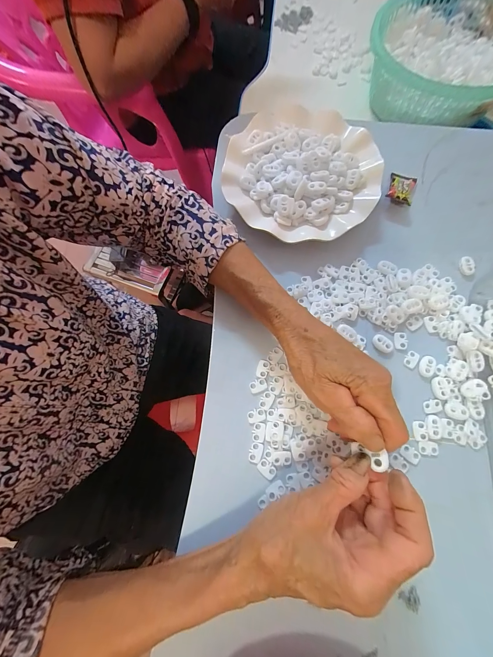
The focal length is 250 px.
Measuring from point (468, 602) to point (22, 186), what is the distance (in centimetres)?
47.3

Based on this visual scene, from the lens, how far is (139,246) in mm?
326

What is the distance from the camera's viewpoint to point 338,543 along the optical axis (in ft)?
0.54

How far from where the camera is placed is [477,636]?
0.20 meters

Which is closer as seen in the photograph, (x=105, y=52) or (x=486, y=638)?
(x=486, y=638)

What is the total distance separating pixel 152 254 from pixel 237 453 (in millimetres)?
244

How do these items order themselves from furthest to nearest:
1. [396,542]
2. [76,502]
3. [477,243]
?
[76,502]
[477,243]
[396,542]

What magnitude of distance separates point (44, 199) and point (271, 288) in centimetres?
18.8

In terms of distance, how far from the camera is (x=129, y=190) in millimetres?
235

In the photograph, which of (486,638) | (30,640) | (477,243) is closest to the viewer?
(30,640)

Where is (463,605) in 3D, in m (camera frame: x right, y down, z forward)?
(0.183, 0.233, 0.211)

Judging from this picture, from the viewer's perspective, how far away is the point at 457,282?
285mm

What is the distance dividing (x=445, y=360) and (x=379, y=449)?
0.483ft

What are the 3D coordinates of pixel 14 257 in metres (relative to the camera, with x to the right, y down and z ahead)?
(-0.193, -0.059, 0.209)

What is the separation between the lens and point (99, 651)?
0.17 m

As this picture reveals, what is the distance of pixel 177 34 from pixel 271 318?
0.70m

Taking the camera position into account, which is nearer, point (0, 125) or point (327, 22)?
point (0, 125)

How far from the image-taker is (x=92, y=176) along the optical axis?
8.02 inches

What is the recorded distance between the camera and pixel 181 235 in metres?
0.26

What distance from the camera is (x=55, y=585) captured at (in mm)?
208

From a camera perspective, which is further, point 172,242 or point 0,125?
point 172,242

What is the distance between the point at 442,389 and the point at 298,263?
199 millimetres

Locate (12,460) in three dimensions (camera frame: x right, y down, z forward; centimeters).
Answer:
(-20.5, 11.6, 22.0)
